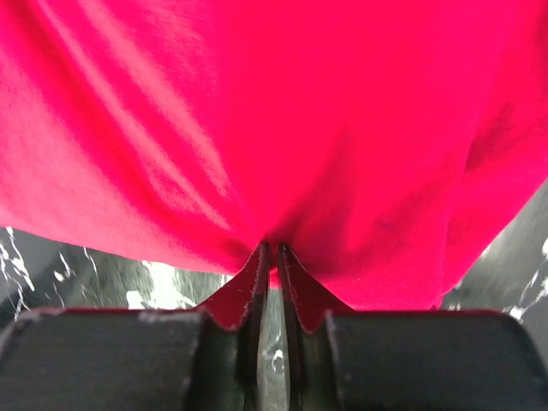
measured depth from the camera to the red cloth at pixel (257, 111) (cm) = 11.9
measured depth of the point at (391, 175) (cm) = 12.2
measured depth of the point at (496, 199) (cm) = 11.6
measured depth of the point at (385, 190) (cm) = 12.4
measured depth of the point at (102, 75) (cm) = 12.5
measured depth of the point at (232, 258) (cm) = 14.9
